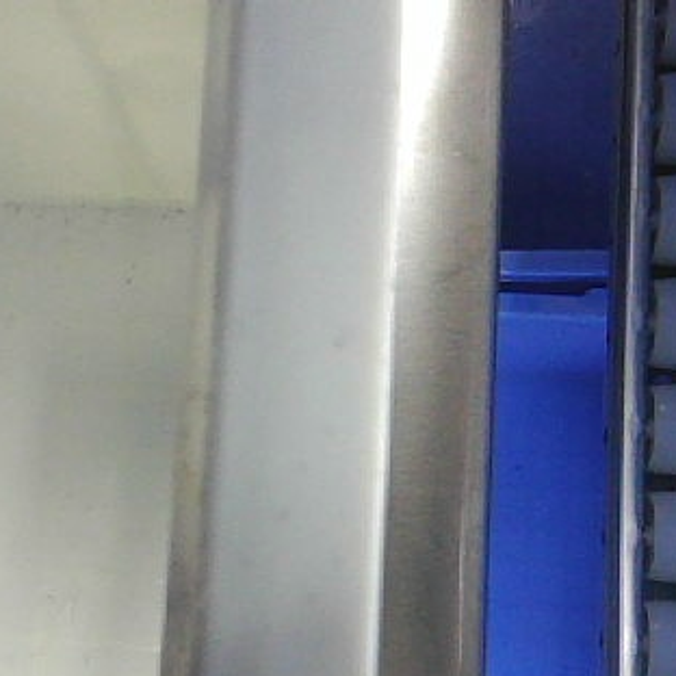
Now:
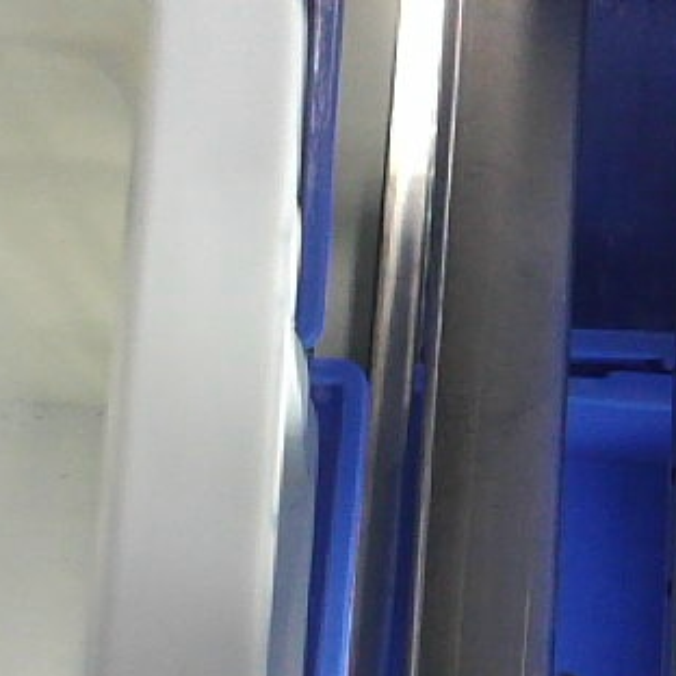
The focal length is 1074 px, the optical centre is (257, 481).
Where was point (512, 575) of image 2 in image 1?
[453, 412]
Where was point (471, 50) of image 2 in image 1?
out of view
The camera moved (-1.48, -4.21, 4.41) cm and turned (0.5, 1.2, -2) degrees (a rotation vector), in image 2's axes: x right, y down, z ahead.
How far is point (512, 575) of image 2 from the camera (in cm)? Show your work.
Match in image 1: (453, 412)
Lens distortion: small
With the camera's turn undone = (453, 412) rotated by (-0.5, -1.2, 2) degrees = (432, 428)
Shift in y = 428 − 575 = -147 px
Pixels from centre = 428 − 481 = -53 px
Depth = (focal length × move down − pixels from centre × move ahead) / shift = (1074 × (-4.21) − (-53) × 4.41) / (-147) = (-4521.54 − (-233.73)) / (-147) = -4287.81 / (-147) = 29.2 cm
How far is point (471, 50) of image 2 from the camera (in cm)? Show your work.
Match in image 1: out of view, so can't triangulate
Depth ≈ 33.0 cm
